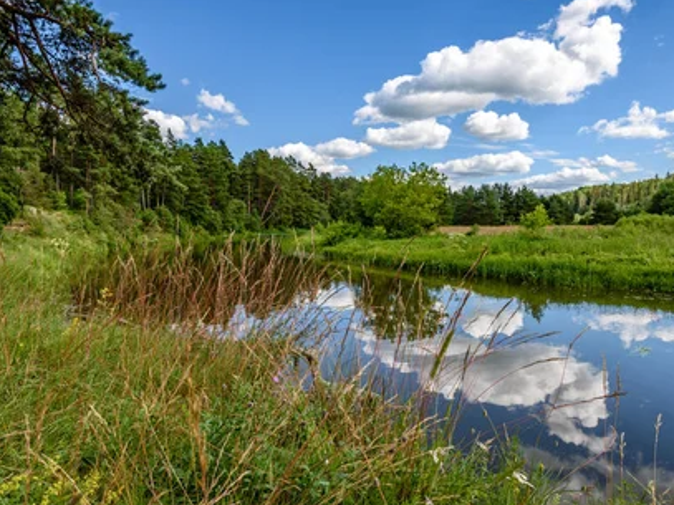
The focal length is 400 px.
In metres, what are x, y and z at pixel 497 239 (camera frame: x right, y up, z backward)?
(9.28, 0.75, -23.05)

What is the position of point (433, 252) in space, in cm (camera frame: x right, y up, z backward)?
(534, -1, -2217)

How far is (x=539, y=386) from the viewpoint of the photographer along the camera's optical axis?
17.9ft

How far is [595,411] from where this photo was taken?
4.93 metres

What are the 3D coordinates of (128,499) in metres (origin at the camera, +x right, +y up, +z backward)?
(-0.68, -0.81, -1.32)

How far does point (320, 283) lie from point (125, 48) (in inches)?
178

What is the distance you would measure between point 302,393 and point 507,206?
75022 millimetres

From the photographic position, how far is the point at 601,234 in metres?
23.6

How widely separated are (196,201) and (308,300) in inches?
1600

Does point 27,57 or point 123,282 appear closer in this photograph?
point 123,282

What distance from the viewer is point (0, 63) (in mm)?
5282

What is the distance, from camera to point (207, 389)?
2452 mm

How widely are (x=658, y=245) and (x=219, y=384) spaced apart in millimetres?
21802

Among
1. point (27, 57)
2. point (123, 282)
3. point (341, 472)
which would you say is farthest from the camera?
point (27, 57)

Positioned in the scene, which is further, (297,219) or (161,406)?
(297,219)

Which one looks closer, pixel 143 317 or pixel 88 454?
pixel 88 454

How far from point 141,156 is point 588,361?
7574 millimetres

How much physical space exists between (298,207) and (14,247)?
3768 centimetres

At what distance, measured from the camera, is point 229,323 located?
108 inches

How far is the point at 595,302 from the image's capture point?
12091 mm

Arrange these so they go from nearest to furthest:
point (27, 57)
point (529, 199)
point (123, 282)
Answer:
point (123, 282) → point (27, 57) → point (529, 199)

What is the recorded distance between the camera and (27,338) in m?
2.96

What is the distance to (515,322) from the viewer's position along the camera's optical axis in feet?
31.8
